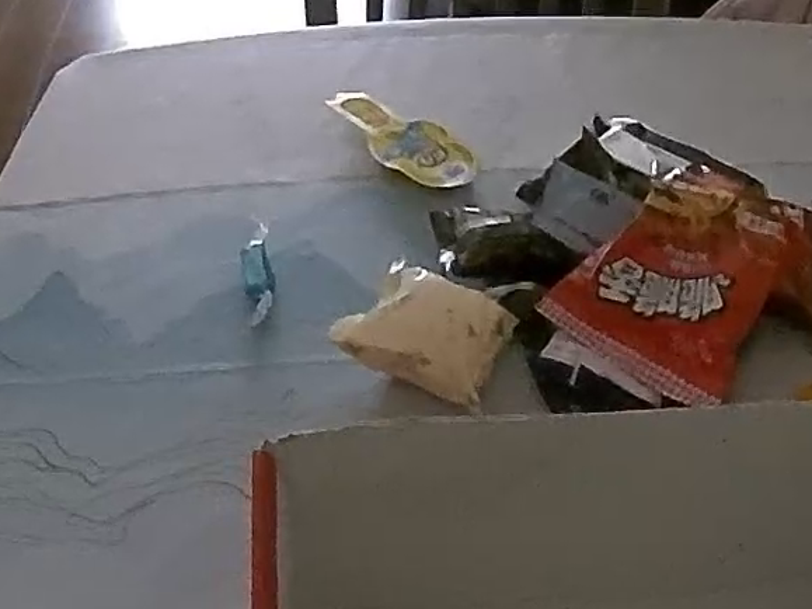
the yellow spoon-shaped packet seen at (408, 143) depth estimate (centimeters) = 61
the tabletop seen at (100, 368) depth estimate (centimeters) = 49
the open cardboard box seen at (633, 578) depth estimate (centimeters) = 41
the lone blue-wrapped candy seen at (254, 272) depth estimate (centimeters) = 53
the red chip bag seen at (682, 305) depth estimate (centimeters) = 48
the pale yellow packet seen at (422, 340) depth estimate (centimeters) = 48
